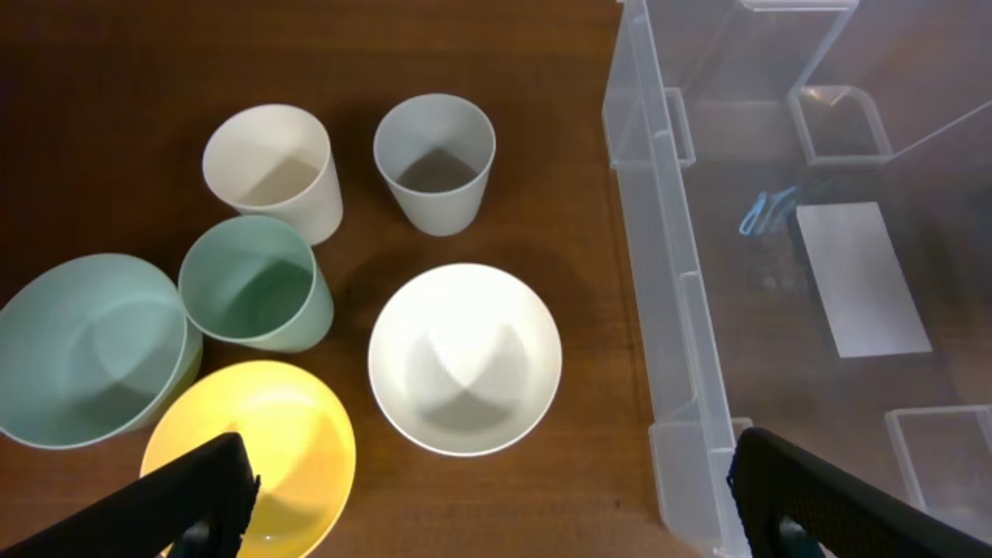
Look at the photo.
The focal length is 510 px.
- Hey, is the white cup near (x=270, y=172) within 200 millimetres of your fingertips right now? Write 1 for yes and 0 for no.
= 0
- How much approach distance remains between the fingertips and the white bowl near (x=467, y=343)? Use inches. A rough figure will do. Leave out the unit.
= 9
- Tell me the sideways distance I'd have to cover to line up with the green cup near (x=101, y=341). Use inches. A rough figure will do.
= left: 11
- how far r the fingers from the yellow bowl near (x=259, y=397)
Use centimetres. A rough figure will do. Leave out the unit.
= 29
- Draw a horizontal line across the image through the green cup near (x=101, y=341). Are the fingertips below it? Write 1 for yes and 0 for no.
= 1
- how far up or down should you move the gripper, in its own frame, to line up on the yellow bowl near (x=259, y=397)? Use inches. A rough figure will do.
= down: 6
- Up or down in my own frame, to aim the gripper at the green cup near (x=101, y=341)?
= down
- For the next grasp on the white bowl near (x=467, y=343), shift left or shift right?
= left
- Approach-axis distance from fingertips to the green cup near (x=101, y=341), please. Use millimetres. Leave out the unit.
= 221
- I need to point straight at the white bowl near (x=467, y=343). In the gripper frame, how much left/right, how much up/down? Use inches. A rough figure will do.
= left: 1; down: 5
